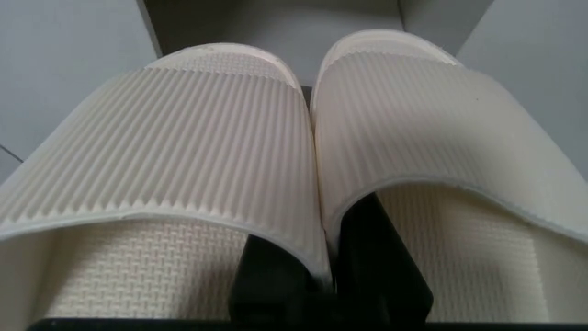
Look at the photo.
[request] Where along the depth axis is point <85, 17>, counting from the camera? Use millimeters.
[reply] roughly 222 mm
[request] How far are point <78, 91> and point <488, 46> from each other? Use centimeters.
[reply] roughly 35.8 cm
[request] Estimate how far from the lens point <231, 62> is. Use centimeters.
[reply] roughly 15.1 cm
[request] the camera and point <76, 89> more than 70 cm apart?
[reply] nope
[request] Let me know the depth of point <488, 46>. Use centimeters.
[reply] roughly 21.7 cm
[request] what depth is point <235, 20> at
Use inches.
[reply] roughly 16.2 in
